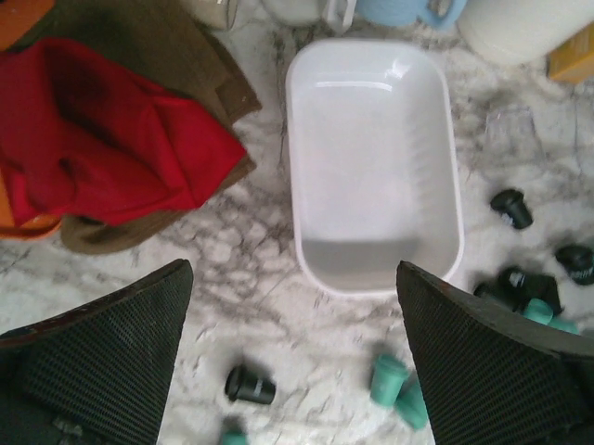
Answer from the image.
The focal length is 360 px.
Prompt: Check which is nearer my gripper tips — the blue mug or the brown cloth at (149, 36). Format: JSON
Response: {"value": "brown cloth"}

Prompt: Looking at this photo, what's the depth of the red cloth at (99, 144)? I need it in cm. A rough figure will do. Format: JSON
Response: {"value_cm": 25}

Prompt: Compared with the jaws, is the red cloth at (99, 144) on the left or the right? Format: JSON
Response: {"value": "left"}

